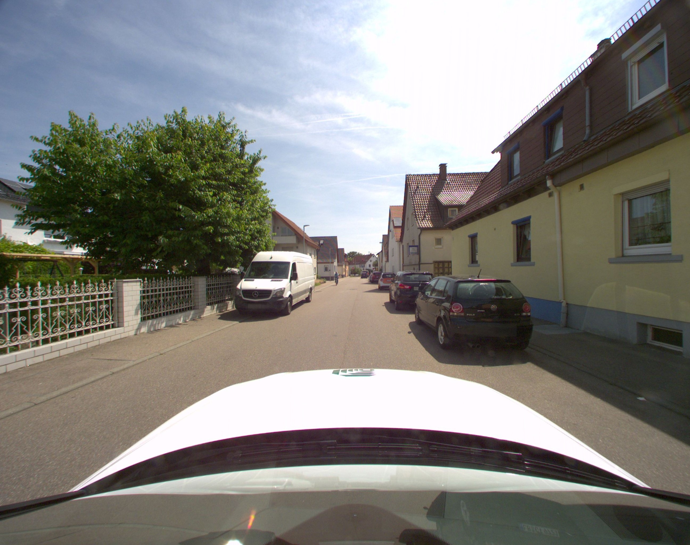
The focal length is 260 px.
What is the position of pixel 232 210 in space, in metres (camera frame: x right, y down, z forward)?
(-4.31, -2.19, 9.45)

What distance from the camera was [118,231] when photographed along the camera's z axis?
24.8 feet

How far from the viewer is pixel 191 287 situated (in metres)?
9.25

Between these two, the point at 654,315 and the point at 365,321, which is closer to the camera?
the point at 654,315

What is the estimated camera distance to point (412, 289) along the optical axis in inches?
396

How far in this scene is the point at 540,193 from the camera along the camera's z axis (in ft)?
23.5

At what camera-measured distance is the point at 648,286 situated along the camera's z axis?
4.56 m

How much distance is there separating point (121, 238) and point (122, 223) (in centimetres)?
126

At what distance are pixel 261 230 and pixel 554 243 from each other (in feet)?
36.7

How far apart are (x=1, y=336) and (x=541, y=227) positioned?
38.4 feet

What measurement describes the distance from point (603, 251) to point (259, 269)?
11152mm

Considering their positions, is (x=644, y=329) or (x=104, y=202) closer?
(x=644, y=329)

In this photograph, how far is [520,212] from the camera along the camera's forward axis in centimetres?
816

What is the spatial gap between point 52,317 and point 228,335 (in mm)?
3259

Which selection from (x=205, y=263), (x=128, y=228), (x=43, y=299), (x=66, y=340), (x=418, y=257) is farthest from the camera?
(x=418, y=257)

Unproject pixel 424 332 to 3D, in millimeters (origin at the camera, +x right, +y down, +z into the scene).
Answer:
(1883, 1521, 6496)

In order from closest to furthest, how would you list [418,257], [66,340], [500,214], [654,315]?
1. [654,315]
2. [66,340]
3. [500,214]
4. [418,257]

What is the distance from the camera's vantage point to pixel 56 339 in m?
5.08

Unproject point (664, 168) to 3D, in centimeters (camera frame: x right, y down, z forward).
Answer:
(520, -167, 427)

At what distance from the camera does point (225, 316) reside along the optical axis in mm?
9559

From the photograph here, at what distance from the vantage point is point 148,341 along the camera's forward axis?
6.15 m

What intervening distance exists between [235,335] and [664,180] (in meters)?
9.16

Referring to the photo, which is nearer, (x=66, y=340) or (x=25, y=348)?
(x=25, y=348)
